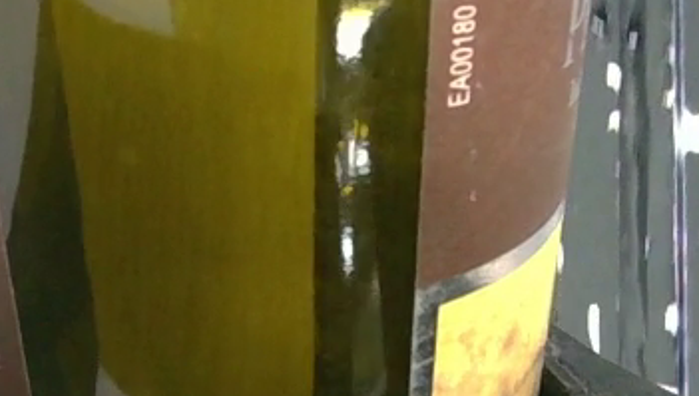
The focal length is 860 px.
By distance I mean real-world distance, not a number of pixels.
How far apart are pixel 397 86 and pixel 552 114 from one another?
0.061 feet

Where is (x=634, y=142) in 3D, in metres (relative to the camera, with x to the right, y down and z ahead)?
(0.097, -0.019, 0.308)

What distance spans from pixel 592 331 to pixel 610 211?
0.135 ft

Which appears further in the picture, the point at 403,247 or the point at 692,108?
the point at 692,108

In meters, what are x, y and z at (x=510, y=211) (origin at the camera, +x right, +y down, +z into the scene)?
(0.014, 0.001, 0.077)

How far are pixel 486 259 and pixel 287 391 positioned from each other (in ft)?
0.068

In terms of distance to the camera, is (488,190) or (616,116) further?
(616,116)

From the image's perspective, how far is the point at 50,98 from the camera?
0.065 m

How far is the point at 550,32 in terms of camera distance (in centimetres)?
7.4

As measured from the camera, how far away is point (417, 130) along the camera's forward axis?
0.223 ft

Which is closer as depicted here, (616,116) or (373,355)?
(373,355)

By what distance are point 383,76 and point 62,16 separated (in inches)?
0.96

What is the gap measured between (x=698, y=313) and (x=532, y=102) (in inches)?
9.81

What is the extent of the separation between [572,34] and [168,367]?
46 mm

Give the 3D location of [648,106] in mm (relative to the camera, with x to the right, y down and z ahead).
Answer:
(103, -32, 311)

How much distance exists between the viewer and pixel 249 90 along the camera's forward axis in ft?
0.208

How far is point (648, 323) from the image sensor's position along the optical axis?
0.296 metres

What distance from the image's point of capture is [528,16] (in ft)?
0.231

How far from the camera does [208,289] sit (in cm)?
6.9

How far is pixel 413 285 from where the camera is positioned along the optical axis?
0.073m

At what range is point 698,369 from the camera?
294 mm
